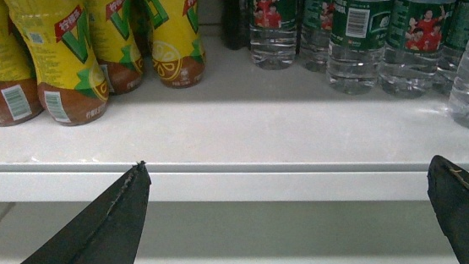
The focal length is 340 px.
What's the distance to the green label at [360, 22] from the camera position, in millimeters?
369 mm from the camera.
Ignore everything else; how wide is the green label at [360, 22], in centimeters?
I'd put it at 5.9 cm.
